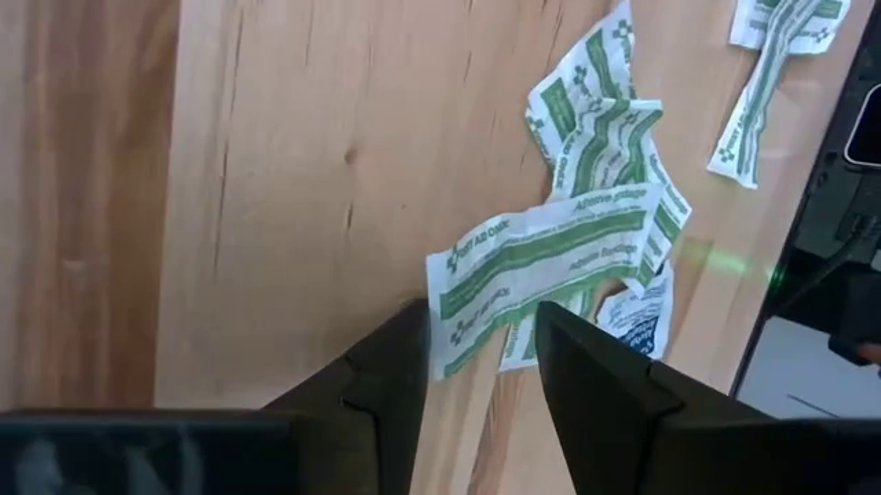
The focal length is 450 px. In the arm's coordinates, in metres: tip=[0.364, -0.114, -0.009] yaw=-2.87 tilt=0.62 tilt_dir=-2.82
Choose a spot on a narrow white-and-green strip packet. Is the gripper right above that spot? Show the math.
Narrow white-and-green strip packet: at (540, 253)
Going straight down, the gripper lands at: (466, 318)
Error right in the picture ≈ 0.026 m
Error up in the picture ≈ 0.012 m
Picture right, in the arm's axes = (cos(yaw), sin(yaw)) = (cos(-2.87), sin(-2.87)) = (-0.963, -0.268)
Picture up, in the arm's axes = (-sin(yaw), cos(yaw)) = (0.268, -0.963)
Move = error right × picture right + error up × picture up = 0.026 × (-0.963, -0.268) + 0.012 × (0.268, -0.963) = (-0.022, -0.019) m
New position = tip + move = (0.364, -0.114) + (-0.022, -0.019) = (0.342, -0.133) m
Length of the move = √((-0.022)² + (-0.019)²) = 0.029 m
Lined up (within 0.02 m)? 0.029 ≥ 0.02, so no
